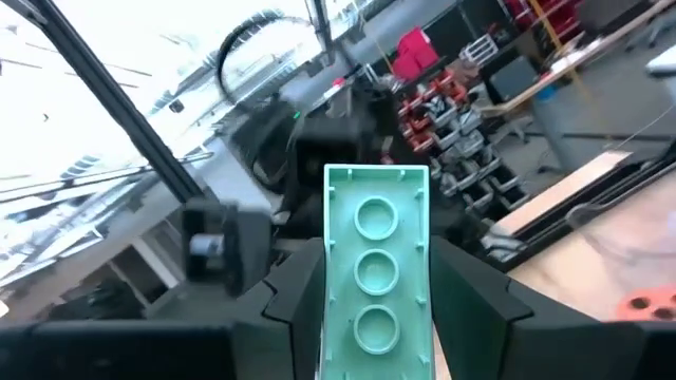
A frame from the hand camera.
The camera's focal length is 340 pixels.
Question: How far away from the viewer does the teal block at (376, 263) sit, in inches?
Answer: Approximately 3.9 in.

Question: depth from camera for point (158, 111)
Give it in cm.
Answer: Approximately 401.7 cm.

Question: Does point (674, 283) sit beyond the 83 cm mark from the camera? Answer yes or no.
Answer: No.

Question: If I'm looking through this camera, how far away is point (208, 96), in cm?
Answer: Approximately 431.9 cm.

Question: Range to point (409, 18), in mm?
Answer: Approximately 4128 mm.

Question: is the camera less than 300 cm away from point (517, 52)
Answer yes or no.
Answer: Yes.

